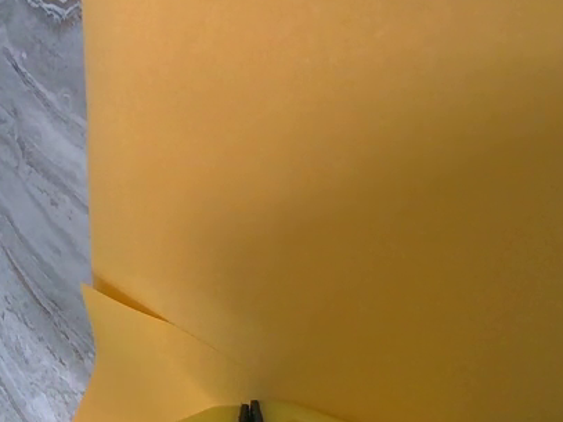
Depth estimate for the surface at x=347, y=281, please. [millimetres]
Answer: The camera is 74 millimetres from the surface at x=347, y=281.
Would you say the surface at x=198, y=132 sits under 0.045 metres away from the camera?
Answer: nope
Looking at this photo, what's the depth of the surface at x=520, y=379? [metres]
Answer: 0.063 metres, roughly.
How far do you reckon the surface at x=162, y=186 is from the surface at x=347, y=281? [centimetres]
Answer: roughly 3.7 centimetres
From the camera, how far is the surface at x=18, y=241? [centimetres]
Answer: Approximately 13.7 centimetres.
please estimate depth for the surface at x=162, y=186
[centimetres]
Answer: The camera is 9.2 centimetres from the surface at x=162, y=186.
